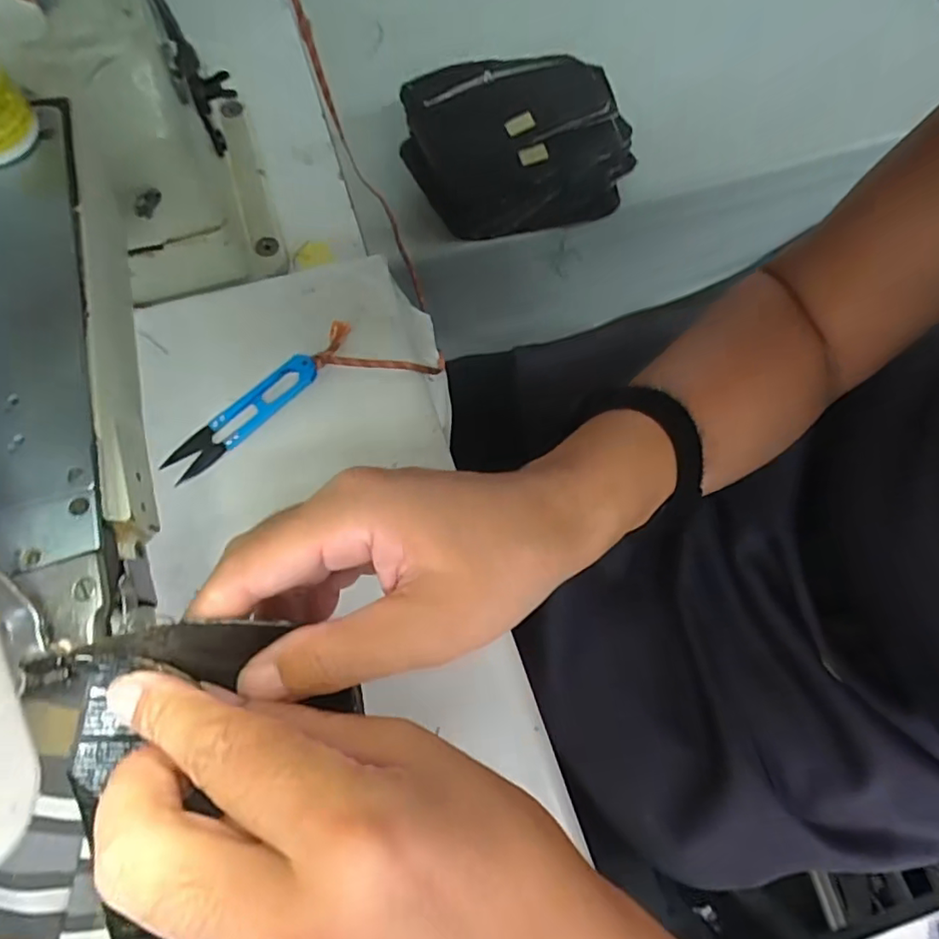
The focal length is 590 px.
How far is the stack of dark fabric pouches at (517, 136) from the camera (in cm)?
64.4
